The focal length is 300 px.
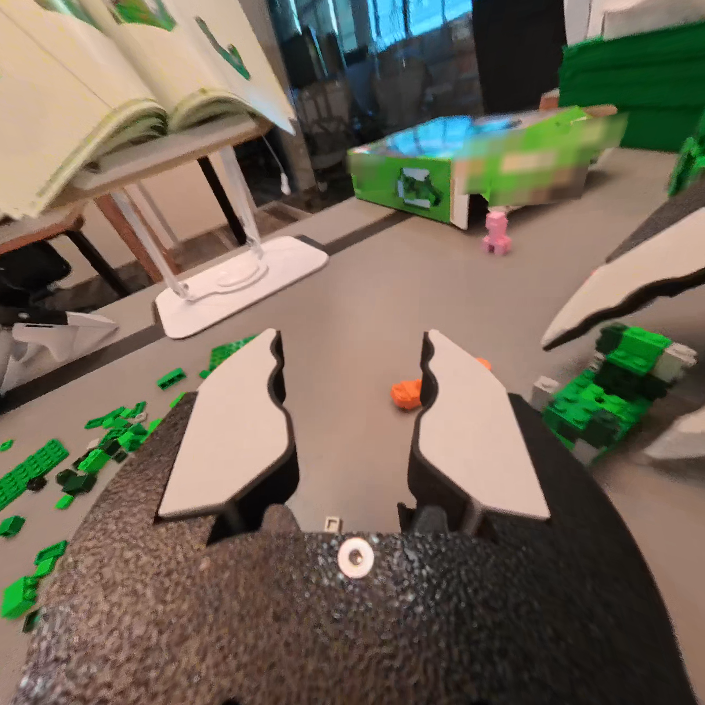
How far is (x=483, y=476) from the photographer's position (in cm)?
6.7

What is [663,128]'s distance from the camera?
0.402m

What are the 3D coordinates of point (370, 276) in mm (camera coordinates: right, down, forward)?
(21, -89, 349)

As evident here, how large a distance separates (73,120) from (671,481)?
41.4cm

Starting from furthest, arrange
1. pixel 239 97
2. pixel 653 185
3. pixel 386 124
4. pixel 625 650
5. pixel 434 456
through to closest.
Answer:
pixel 386 124 → pixel 653 185 → pixel 239 97 → pixel 434 456 → pixel 625 650

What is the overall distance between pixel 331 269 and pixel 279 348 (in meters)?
0.286

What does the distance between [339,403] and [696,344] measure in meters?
0.237

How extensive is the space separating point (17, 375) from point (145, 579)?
0.486m

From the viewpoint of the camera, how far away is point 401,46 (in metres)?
3.260

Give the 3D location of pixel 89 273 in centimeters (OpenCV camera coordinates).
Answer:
(-272.2, -81.6, 306.5)

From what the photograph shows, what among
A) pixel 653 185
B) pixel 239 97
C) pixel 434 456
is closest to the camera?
pixel 434 456

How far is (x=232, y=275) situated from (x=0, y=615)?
35.5 centimetres

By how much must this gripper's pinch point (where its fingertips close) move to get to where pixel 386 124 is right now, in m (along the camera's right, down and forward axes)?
(0.379, -2.511, 3.127)

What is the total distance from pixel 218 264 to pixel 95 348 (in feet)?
0.681

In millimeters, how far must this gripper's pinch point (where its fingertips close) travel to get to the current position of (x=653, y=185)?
456

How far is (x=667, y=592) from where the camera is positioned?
11.6 cm

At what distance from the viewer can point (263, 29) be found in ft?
9.438

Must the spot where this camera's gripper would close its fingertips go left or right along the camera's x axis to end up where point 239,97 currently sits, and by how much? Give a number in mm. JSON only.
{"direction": "left", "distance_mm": 110}

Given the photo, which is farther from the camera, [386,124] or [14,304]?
[386,124]

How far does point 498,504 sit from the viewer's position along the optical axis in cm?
6.2

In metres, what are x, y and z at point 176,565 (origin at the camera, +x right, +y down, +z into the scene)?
(-0.031, 0.037, 0.052)

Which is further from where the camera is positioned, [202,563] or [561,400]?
[561,400]

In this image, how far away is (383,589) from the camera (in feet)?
0.150

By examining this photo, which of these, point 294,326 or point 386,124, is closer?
point 294,326

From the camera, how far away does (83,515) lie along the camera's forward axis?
7.82 inches

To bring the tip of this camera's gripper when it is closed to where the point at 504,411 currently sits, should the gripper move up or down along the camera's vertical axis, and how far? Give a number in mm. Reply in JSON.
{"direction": "down", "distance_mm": 26}

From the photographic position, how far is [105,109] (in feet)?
0.689
